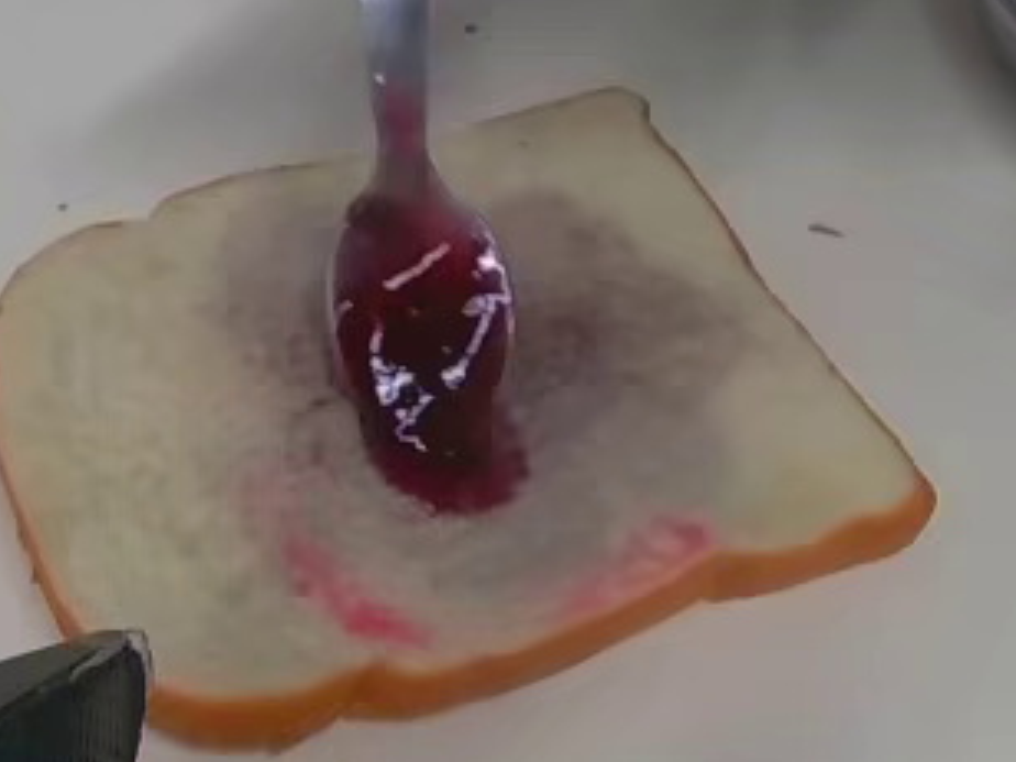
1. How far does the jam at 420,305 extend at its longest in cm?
4.6 cm.
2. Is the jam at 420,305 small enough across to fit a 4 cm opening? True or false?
True.
